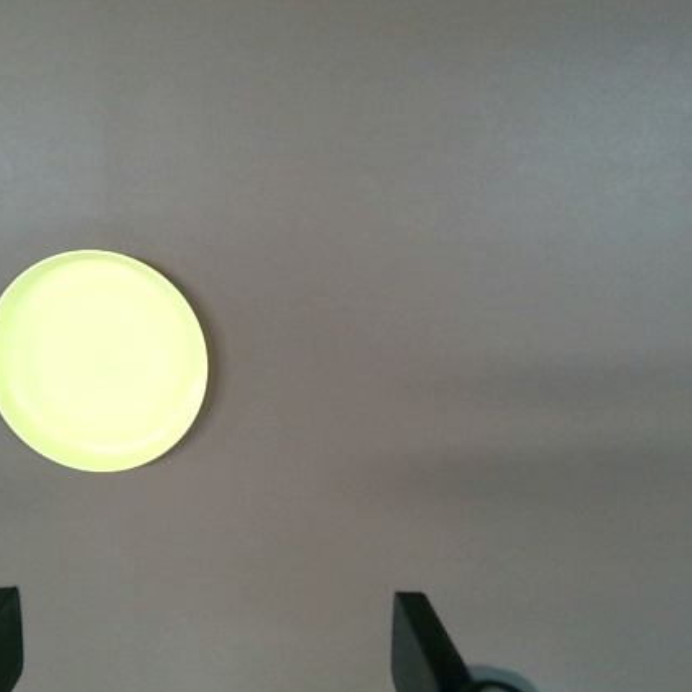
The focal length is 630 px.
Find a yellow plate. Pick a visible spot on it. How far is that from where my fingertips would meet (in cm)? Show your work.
Where the fingertips would meet: pixel (213, 607), depth: about 16.4 cm
Yellow plate: pixel (93, 351), depth: about 52.9 cm
Forward = object depth - fingertip depth = 52.9 - 16.4 = 36.5 cm
Right of the fingertips: about -12.4 cm
Down from the fingertips: about -8.2 cm
Straight-line distance = sqrt(forward^2 + right^2 + down^2) = sqrt(36.5^2 + (-12.4)^2 + (-8.2)^2) = 39.4 cm
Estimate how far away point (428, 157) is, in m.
0.490
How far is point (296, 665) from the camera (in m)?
0.586
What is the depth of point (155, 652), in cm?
59.0
